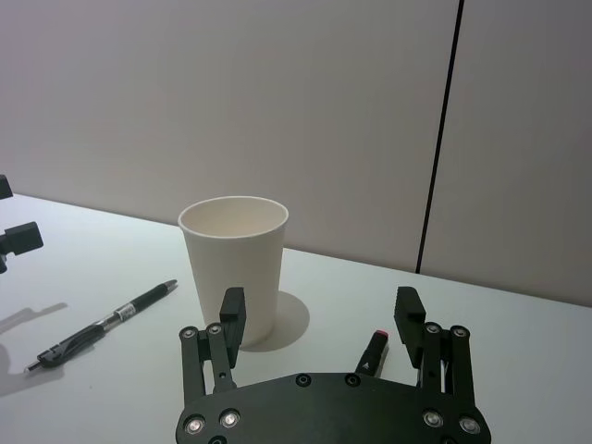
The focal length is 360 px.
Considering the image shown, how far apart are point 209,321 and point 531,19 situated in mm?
376

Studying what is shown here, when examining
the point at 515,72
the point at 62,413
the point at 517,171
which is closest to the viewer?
the point at 62,413

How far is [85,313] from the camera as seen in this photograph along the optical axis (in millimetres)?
354

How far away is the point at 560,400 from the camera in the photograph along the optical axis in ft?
0.894

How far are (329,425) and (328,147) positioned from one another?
13.66 inches

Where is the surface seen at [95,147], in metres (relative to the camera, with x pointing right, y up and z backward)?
(-0.306, 0.113, -0.547)

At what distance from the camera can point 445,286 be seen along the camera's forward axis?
15.96 inches

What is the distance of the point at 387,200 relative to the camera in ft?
1.365

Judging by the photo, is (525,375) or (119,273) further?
(119,273)

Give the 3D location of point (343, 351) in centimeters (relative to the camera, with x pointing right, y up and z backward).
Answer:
(4.0, -11.2, -31.4)

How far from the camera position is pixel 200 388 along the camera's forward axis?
12.7cm

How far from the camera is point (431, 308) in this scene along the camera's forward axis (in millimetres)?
370

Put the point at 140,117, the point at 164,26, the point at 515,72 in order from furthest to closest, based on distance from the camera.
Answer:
the point at 140,117 > the point at 164,26 > the point at 515,72

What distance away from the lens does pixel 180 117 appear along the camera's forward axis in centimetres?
47.2

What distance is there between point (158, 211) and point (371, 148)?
0.336m

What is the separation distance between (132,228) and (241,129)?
0.752ft

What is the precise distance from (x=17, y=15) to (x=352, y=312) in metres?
0.593

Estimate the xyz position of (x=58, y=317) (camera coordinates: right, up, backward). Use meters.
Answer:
(-0.230, -0.092, -0.346)

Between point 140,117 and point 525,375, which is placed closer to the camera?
point 525,375

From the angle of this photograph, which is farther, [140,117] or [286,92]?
[140,117]

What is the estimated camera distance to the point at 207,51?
0.424 m

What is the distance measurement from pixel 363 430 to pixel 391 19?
0.359 m

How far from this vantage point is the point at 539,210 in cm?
36.3
